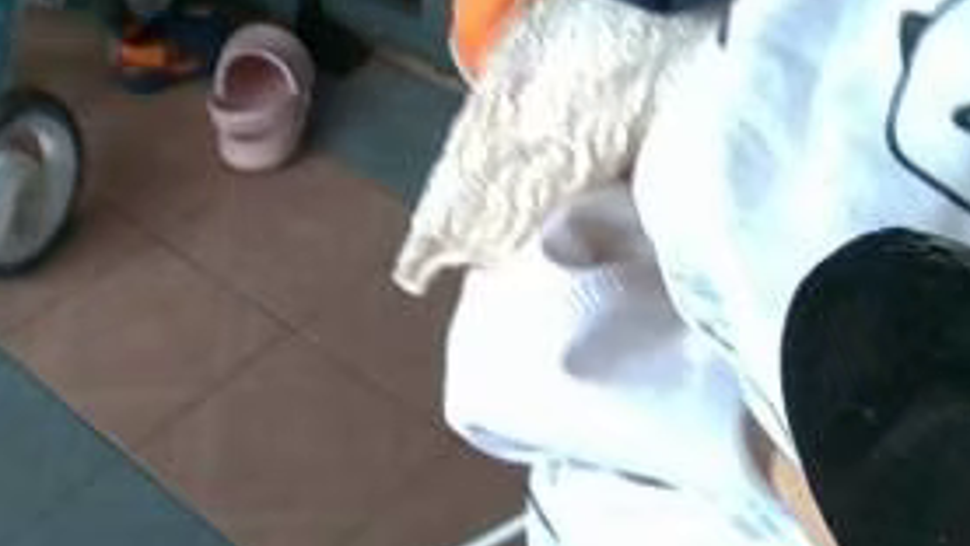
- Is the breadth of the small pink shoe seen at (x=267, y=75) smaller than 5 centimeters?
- No.
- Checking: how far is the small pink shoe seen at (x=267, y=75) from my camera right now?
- I'd say 1.411 meters.
